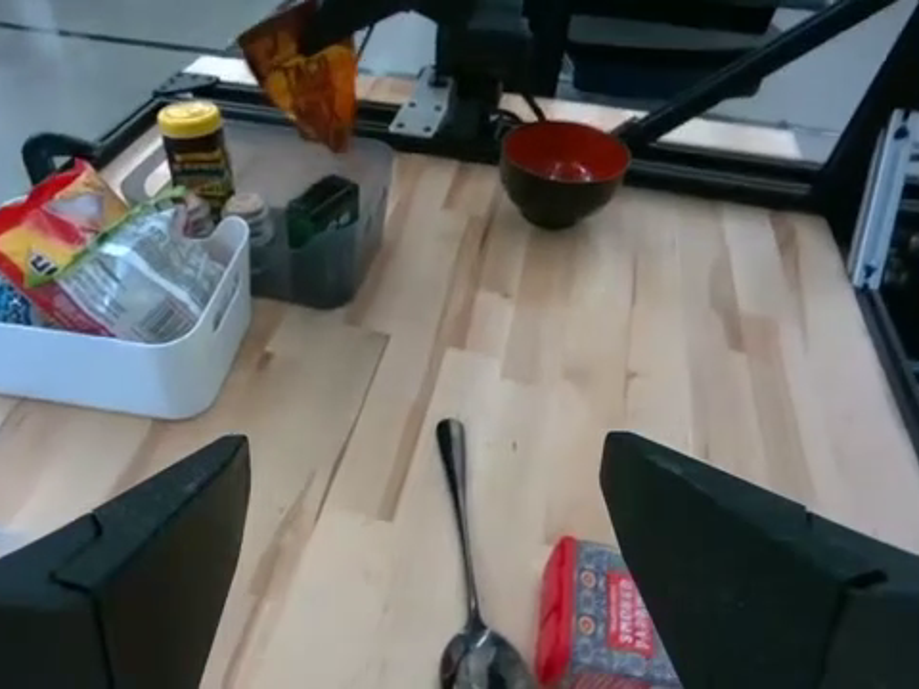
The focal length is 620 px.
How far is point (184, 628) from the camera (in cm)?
7.9
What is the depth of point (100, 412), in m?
0.432
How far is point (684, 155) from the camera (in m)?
0.656
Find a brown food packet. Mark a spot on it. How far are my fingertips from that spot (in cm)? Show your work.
Where the fingertips would meet: pixel (428, 458), depth ≈ 11.0 cm
Brown food packet: pixel (309, 83), depth ≈ 42.3 cm
Forward = object depth − fingertip depth = 42.3 − 11.0 = 31.3 cm
Right of the fingertips ≈ -5.3 cm
Down from the fingertips ≈ -20.2 cm
Straight-line distance = √(forward² + right² + down²) = √(31.3² + (-5.3)² + (-20.2)²) = 37.6 cm
